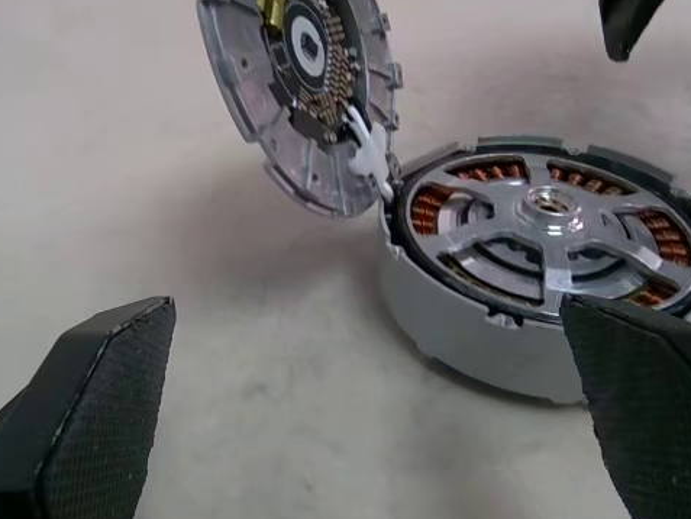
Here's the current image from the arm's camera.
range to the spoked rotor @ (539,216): 6.4 in.
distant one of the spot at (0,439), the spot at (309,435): The spot at (309,435).
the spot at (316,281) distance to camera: 7.2 in.
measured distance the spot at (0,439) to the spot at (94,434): 0.4 in.
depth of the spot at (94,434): 2.6 in.
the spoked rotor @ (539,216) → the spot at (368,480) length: 3.4 in.
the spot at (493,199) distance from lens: 6.8 in.
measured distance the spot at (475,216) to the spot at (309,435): 3.1 in.
